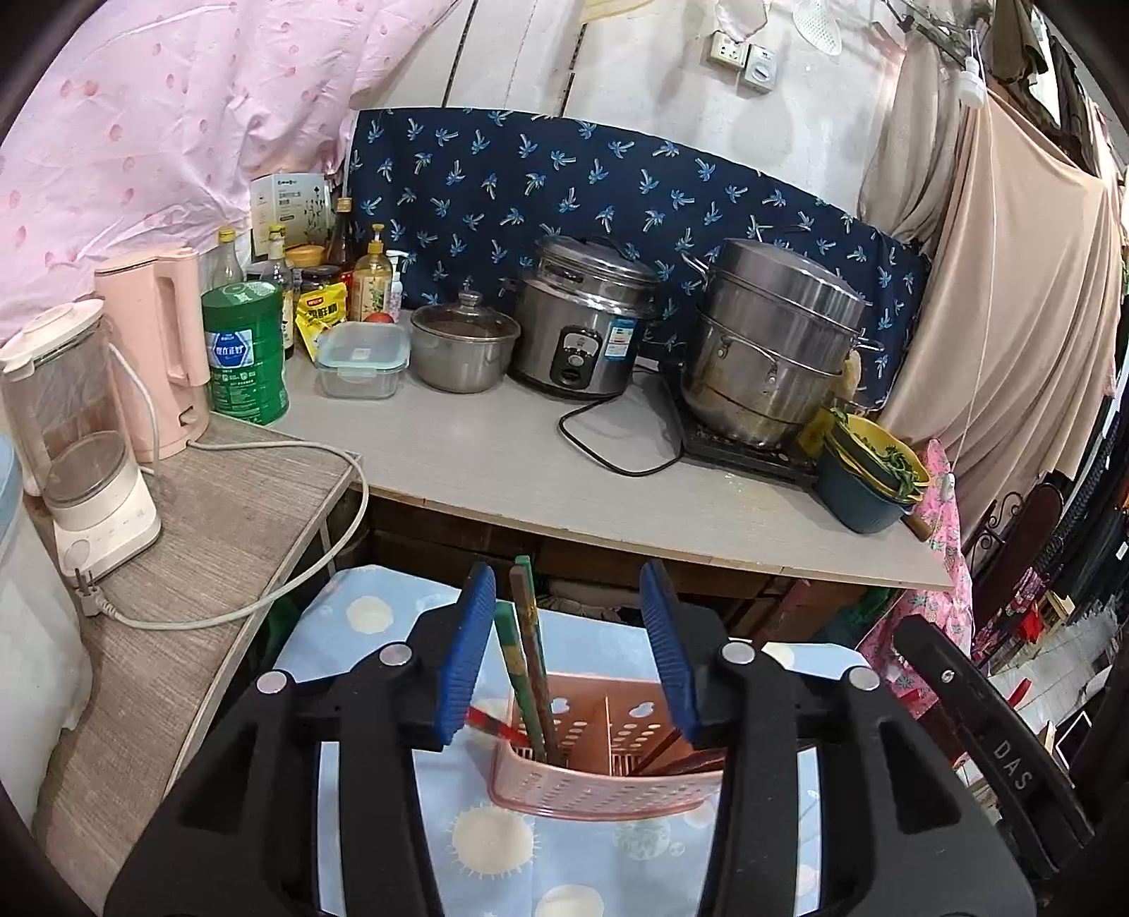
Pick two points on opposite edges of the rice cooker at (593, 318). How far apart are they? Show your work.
True size ≈ 22.3 cm
Edges: (518, 303), (644, 329)
Apparent size = sqrt((644 - 518)^2 + (329 - 303)^2) = 129 px
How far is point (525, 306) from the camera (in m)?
0.713
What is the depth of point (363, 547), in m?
0.651
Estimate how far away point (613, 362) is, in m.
0.736
